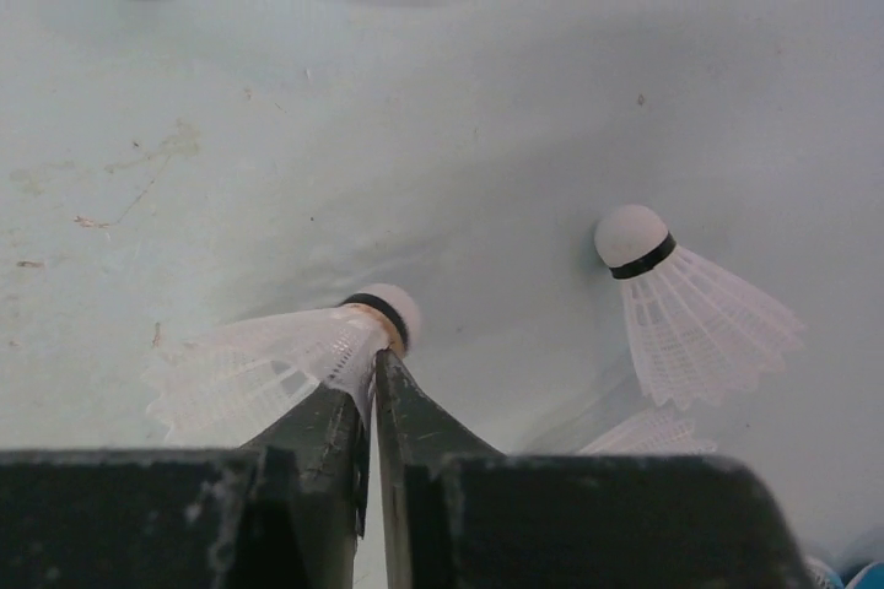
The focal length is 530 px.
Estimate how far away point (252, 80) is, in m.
0.153
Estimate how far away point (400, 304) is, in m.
0.184
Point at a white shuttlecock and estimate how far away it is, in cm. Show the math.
Position in the image: (712, 331)
Edge pixels: (637, 372), (713, 265)
Span in pixels = √((713 − 637)² + (372 − 265)²) = 131 px
True span ≈ 5.2 cm
Depth = focal length × true span ÷ span in pixels = 530 × 5.2 ÷ 131 = 21.0 cm
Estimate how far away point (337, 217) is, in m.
0.172
